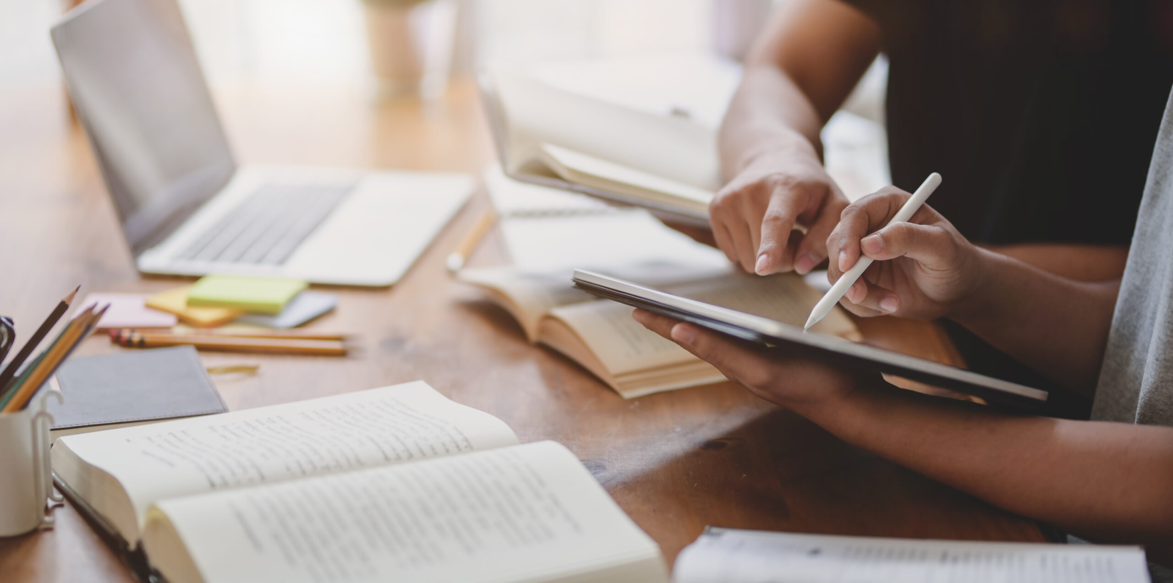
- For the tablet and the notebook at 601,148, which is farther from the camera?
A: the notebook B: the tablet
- A
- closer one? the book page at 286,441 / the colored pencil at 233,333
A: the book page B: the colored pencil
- A
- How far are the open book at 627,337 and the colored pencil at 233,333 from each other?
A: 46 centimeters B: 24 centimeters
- B
